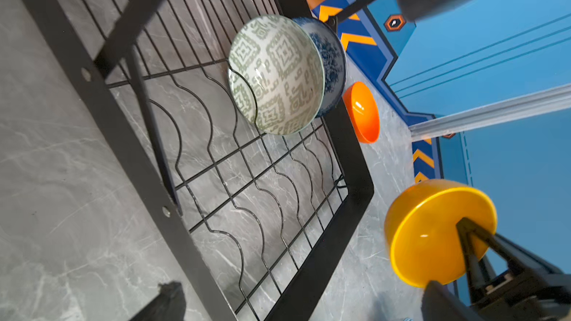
Input: Nearest to the fingers out of the yellow bowl located at [428, 233] and the dish rack located at [351, 153]?
Output: the yellow bowl
